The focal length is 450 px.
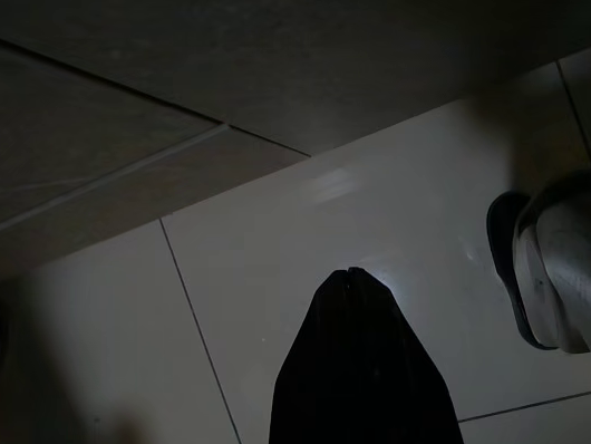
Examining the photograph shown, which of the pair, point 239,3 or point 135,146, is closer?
point 239,3

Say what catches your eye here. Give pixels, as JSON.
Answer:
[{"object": "shoe", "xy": [522, 267]}]

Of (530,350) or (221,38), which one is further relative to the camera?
(530,350)

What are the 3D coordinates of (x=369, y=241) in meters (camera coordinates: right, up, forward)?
(0.104, -0.027, 0.617)

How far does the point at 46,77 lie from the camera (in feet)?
0.649

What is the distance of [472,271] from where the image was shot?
586 mm

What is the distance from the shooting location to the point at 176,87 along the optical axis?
0.250m

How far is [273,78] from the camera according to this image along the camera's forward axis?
281 millimetres

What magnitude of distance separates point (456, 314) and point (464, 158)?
209 millimetres

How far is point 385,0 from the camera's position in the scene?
21.8 cm

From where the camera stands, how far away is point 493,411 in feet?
1.940

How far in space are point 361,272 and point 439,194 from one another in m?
0.504

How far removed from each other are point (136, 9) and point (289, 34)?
0.082 m

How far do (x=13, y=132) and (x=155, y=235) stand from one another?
1.662 feet

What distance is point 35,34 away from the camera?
165mm

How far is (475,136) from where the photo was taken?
567 mm

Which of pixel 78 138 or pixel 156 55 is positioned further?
pixel 78 138

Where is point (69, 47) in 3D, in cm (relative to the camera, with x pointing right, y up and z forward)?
(-8.9, 6.9, 17.9)
